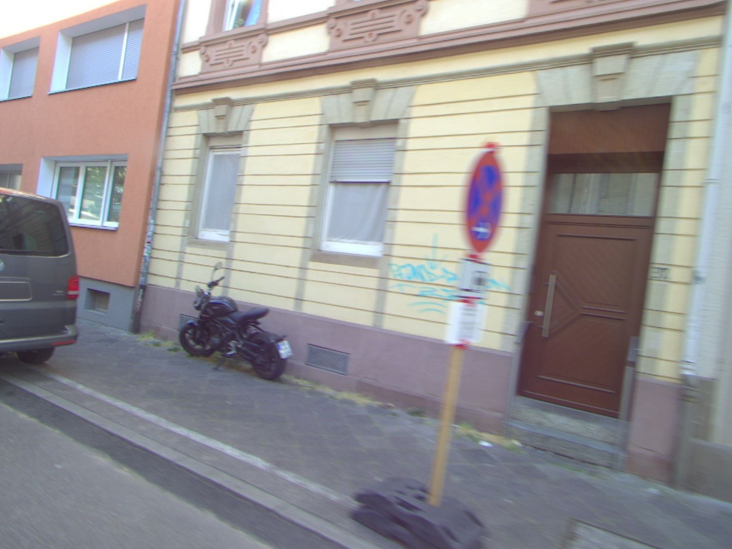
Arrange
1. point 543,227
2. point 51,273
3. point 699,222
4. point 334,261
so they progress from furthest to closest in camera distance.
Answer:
point 334,261 > point 543,227 > point 51,273 > point 699,222

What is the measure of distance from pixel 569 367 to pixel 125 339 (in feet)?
22.3

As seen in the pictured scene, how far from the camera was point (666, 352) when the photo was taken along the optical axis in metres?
4.36

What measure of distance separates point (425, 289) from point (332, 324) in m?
1.35

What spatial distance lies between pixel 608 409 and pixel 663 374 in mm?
921

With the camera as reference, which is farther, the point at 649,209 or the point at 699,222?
the point at 649,209

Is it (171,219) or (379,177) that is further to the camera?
(171,219)

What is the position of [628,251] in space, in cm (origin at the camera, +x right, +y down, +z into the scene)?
(288, -25, 518)

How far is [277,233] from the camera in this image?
22.4ft

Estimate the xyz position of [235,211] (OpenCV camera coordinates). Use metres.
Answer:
(-2.04, -0.94, 7.29)

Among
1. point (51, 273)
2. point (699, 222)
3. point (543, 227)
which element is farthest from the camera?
point (543, 227)

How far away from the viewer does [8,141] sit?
11141 millimetres

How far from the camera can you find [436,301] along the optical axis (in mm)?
5483

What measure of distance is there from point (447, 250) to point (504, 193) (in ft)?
8.75

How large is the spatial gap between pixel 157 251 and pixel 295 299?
10.7 ft

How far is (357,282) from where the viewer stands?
6.09 meters

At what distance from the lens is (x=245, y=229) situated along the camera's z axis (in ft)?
23.6

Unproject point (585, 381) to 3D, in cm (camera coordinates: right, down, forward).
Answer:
(247, 117, 525)

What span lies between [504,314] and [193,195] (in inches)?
217

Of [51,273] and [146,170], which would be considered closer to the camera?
[51,273]

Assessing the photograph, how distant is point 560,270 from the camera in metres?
5.52

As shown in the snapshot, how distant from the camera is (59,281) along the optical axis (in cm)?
503

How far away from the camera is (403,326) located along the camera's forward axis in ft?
18.7
